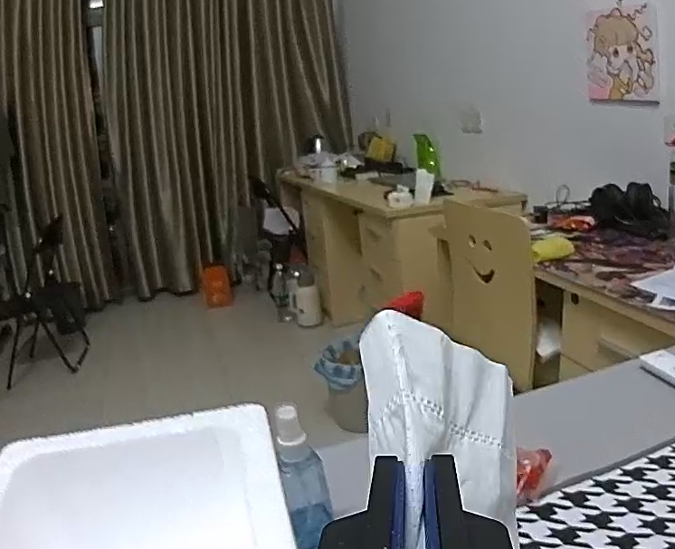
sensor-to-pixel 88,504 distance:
0.30 m
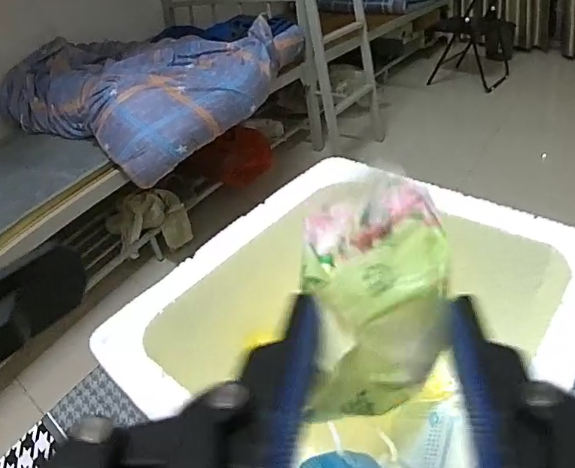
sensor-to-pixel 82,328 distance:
1.50 m
